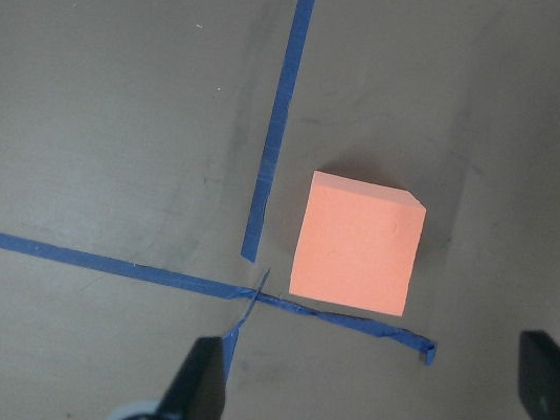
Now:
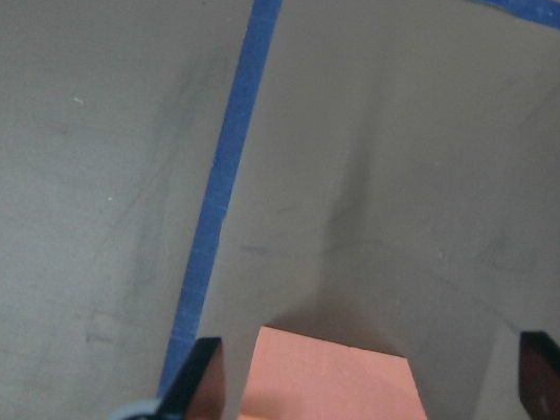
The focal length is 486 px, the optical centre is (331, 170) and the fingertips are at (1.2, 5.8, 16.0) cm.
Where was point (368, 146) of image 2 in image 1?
[381, 52]
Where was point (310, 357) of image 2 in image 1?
[346, 190]
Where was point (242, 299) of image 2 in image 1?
[302, 152]
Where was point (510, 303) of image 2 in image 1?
[473, 153]
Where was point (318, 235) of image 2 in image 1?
[350, 110]
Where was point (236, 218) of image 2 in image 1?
[298, 100]
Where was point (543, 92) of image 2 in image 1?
[491, 13]
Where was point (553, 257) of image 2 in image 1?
[500, 121]
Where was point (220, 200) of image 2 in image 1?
[287, 89]
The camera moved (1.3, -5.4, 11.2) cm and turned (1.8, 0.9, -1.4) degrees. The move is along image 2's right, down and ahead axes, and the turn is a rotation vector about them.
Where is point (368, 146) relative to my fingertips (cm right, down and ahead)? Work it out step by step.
Same point in image 1: (381, 52)
Lens distortion: small
Corrected for the turn = (381, 52) rotated by (-1.8, -0.9, 1.4) degrees = (376, 69)
Parallax in y = 69 - 146 = -77 px
Pixels from centre = 69 - 170 = -101 px
Depth = (focal length × move down - pixels from centre × move ahead) / parallax = (486 × (-5.4) - (-101) × 11.2) / (-77) = (-2624.4 - (-1131.2)) / (-77) = -1493.2 / (-77) = 19.4 cm
Right of the camera = (x - centre x) × depth / focal length = (368 - 331) × 19.4 / 486 = 1.5 cm
Down from the camera = (y - centre y) × depth / focal length = (146 - 170) × 19.4 / 486 = -1.0 cm
From the fingertips = (right, down, depth) - fingertips = (1.5, -1.0, 19.4) - (1.2, 5.8, 16.0) = (0.3, -6.8, 3.4) cm
If I closed now, would that point be between the fingertips? no
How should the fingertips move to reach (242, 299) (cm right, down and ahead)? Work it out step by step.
Same point in image 1: (302, 152)
Lens distortion: small
Corrected for the turn = (302, 152) rotated by (-1.8, -0.9, 1.4) degrees = (295, 166)
Parallax in y = 166 - 299 = -133 px
Pixels from centre = 166 - 170 = -4 px
Depth = (focal length × move down - pixels from centre × move ahead) / parallax = (486 × (-5.4) - (-4) × 11.2) / (-133) = (-2624.4 - (-44.8)) / (-133) = -2579.6 / (-133) = 19.4 cm
Right of the camera = (x - centre x) × depth / focal length = (242 - 331) × 19.4 / 486 = -3.6 cm
Down from the camera = (y - centre y) × depth / focal length = (299 - 170) × 19.4 / 486 = 5.1 cm
From the fingertips = (right, down, depth) - fingertips = (-3.6, 5.1, 19.4) - (1.2, 5.8, 16.0) = (-4.8, -0.7, 3.4) cm
If I closed now, would that point be between the fingertips? no
